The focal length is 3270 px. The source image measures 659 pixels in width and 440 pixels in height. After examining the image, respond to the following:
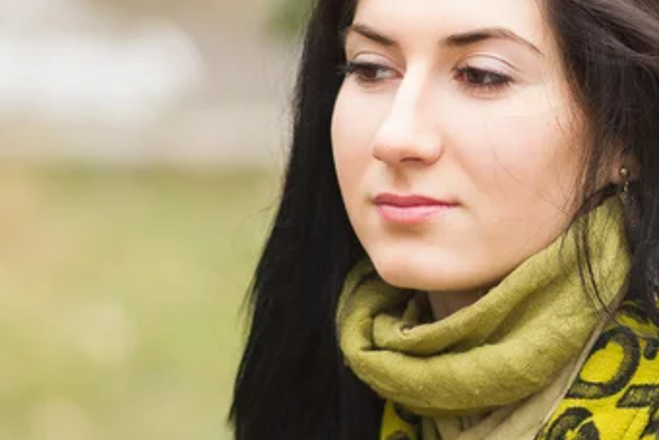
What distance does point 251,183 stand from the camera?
2100 cm

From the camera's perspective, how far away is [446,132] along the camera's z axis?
13.1 ft

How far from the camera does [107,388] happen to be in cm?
1378

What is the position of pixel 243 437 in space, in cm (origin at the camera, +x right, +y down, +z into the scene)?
(-13, 34, 505)

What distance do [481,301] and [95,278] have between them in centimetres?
1282

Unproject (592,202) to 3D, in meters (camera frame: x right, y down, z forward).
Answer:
(0.33, -0.02, 4.07)

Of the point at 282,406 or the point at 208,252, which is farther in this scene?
the point at 208,252

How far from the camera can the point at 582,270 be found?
400 centimetres

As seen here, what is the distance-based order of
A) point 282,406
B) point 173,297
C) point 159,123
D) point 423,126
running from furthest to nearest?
point 159,123 > point 173,297 > point 282,406 > point 423,126

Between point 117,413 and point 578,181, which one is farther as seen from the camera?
point 117,413

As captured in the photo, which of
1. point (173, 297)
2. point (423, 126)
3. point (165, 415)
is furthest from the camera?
point (173, 297)

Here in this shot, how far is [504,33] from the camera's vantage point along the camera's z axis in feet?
13.0

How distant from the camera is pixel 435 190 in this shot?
4.01 metres

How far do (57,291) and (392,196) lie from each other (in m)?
12.1

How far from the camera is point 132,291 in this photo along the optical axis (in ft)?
53.7

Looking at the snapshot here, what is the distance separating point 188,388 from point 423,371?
32.2 feet

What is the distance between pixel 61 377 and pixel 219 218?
5.53 m

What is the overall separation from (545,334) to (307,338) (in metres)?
0.98

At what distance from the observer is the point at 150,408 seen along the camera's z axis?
1337 cm

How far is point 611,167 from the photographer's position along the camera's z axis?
4100mm

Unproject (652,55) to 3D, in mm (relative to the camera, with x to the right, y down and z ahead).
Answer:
(394, -201, 4000)

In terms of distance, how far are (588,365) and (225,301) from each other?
12.3 metres

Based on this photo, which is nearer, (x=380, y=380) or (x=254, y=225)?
(x=380, y=380)
